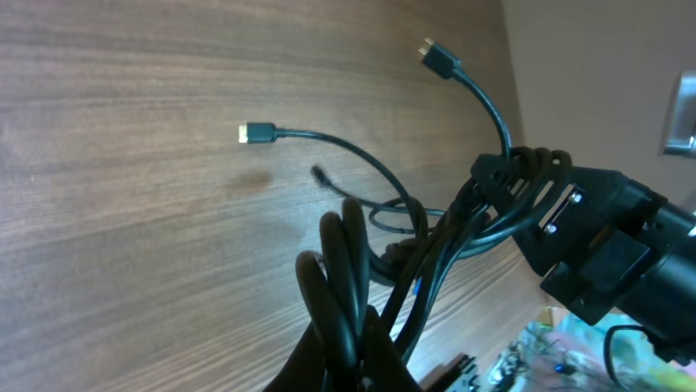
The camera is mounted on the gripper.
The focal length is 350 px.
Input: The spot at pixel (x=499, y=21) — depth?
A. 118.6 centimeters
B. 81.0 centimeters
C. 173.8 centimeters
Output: B. 81.0 centimeters
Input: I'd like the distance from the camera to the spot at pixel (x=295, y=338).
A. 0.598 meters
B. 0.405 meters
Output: B. 0.405 meters
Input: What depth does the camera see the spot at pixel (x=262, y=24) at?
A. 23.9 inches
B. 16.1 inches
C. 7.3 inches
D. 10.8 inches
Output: B. 16.1 inches
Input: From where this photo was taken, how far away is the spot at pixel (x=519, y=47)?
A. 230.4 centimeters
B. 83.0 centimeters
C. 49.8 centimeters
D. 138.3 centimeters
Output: B. 83.0 centimeters
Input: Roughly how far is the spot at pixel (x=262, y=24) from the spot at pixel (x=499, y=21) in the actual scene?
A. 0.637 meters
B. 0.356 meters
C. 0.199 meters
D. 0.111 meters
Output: A. 0.637 meters
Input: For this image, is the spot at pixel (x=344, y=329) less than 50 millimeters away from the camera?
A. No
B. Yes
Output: A. No
